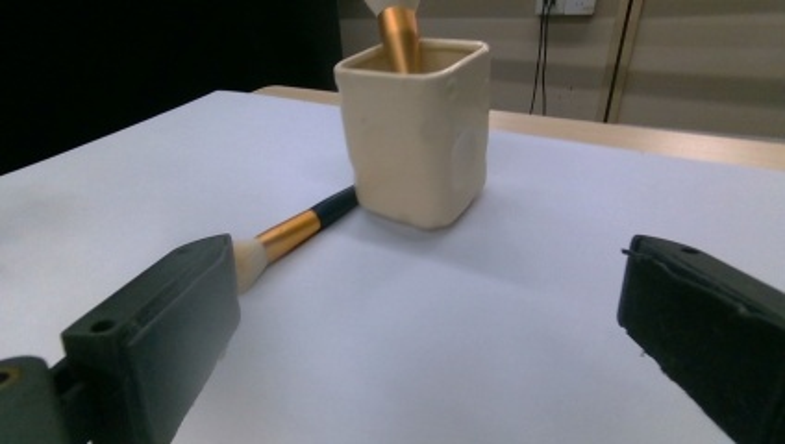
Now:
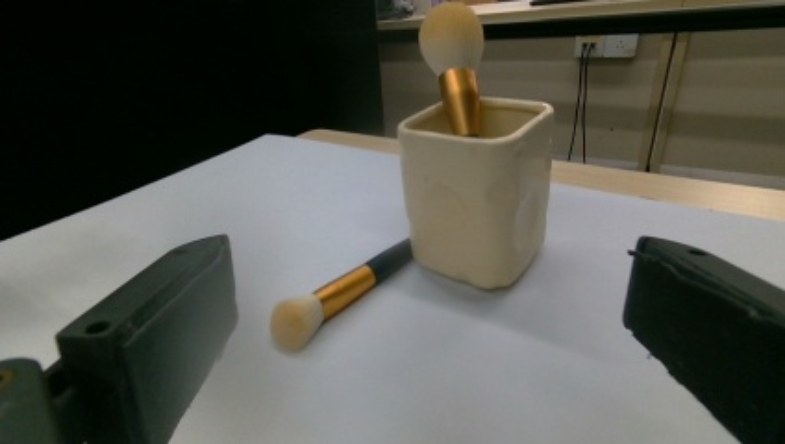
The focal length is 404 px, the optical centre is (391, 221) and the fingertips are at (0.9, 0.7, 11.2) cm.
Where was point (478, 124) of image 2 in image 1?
[418, 66]
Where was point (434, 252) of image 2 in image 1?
[376, 195]
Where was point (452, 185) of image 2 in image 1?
[388, 125]
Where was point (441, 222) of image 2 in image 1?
[380, 164]
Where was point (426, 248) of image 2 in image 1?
[369, 192]
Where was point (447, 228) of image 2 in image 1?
[386, 169]
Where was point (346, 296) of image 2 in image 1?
[290, 240]
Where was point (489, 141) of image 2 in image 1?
[421, 77]
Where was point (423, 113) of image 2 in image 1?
[362, 54]
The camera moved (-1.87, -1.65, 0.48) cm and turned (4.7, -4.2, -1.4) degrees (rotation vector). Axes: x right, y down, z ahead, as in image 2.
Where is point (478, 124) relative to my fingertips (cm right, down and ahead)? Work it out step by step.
Match in image 1: (418, 66)
Lens distortion: small
Corrected for the turn = (418, 66) rotated by (-4.7, 4.2, 1.4) degrees = (450, 103)
Disparity in x = 450 - 478 = -28 px
Pixels from centre = 450 - 391 = 59 px
Depth = (focal length × move right - pixels from centre × move ahead) / disparity = (404 × (-1.87) - 59 × 0.48) / (-28) = (-755.48 - 28.32) / (-28) = -783.8 / (-28) = 28.0 cm
Right of the camera = (x - centre x) × depth / focal length = (478 - 391) × 28.0 / 404 = 6.0 cm
Down from the camera = (y - centre y) × depth / focal length = (124 - 221) × 28.0 / 404 = -6.7 cm
From the fingertips = (right, down, depth) - fingertips = (6.0, -6.7, 28.0) - (0.9, 0.7, 11.2) = (5.1, -7.4, 16.8) cm
Between the fingers? no
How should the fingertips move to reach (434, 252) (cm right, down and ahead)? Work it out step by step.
Match in image 1: (376, 195)
Lens distortion: small
Corrected for the turn = (376, 195) rotated by (-4.7, 4.2, 1.4) degrees = (406, 228)
Disparity in x = 406 - 434 = -28 px
Pixels from centre = 406 - 391 = 15 px
Depth = (focal length × move right - pixels from centre × move ahead) / disparity = (404 × (-1.87) - 15 × 0.48) / (-28) = (-755.48 - 7.2) / (-28) = -762.68 / (-28) = 27.2 cm
Right of the camera = (x - centre x) × depth / focal length = (434 - 391) × 27.2 / 404 = 2.9 cm
Down from the camera = (y - centre y) × depth / focal length = (252 - 221) × 27.2 / 404 = 2.1 cm
From the fingertips = (right, down, depth) - fingertips = (2.9, 2.1, 27.2) - (0.9, 0.7, 11.2) = (2.0, 1.4, 16.0) cm
Between the fingers? no
